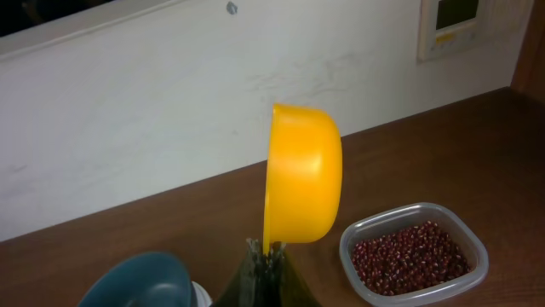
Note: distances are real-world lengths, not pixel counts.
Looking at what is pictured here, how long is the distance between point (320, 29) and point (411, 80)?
0.25 metres

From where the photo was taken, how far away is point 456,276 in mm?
328

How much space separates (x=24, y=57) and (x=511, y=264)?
80.7 cm

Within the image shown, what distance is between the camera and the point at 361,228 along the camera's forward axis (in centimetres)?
38.5

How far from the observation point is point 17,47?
17.95 inches

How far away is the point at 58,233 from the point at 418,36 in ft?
2.99

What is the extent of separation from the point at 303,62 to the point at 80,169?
52.9 centimetres

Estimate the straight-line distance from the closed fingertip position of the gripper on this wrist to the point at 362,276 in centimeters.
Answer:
32.0

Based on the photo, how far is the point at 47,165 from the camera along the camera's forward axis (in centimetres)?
58.1

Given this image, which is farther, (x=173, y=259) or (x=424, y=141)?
(x=424, y=141)

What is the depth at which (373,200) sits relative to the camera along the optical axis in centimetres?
50.1

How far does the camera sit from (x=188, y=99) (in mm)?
550

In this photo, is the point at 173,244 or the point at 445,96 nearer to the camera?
the point at 173,244

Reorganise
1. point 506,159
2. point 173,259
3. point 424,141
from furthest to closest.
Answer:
point 424,141 > point 506,159 > point 173,259

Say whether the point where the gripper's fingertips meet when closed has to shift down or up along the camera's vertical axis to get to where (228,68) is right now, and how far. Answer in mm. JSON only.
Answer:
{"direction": "up", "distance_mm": 196}

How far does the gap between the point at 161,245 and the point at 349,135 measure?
47.9 cm

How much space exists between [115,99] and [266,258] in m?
0.55

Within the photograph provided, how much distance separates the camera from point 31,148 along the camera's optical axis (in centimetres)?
55.5

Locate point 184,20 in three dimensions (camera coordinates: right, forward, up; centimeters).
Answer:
(-14.7, 47.1, 22.6)

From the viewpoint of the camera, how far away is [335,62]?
0.56m

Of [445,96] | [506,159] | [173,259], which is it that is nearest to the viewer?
[173,259]

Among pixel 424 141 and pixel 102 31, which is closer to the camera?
pixel 102 31

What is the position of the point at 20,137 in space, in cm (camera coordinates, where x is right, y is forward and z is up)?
(-49.2, 53.9, 3.0)

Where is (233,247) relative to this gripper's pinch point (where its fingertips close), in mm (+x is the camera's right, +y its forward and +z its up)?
(-65, 403, -136)

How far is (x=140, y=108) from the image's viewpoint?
1.790 feet

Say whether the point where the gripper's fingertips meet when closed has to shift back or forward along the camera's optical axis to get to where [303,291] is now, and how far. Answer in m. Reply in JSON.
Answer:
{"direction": "back", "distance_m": 0.034}

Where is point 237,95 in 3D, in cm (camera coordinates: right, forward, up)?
(-6.7, 56.2, 11.7)
